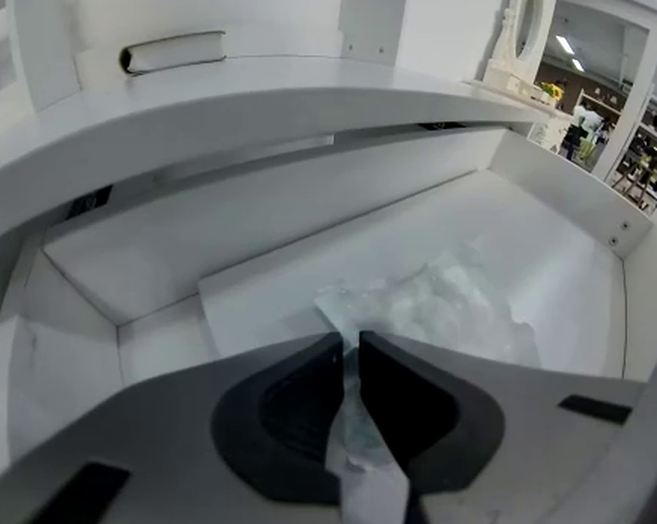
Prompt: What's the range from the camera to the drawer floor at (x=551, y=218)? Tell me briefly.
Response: The estimated depth of the drawer floor at (x=551, y=218) from the camera is 222 mm.

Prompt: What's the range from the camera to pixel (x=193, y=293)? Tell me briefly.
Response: The estimated depth of pixel (x=193, y=293) from the camera is 150 mm.

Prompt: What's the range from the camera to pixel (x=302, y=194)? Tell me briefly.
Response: The estimated depth of pixel (x=302, y=194) from the camera is 146 mm.

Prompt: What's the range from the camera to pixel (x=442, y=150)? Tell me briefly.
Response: The estimated depth of pixel (x=442, y=150) from the camera is 208 mm.

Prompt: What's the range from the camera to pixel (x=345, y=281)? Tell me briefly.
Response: The estimated depth of pixel (x=345, y=281) from the camera is 151 mm.

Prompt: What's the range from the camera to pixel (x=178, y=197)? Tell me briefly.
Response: The estimated depth of pixel (x=178, y=197) from the camera is 100 mm.

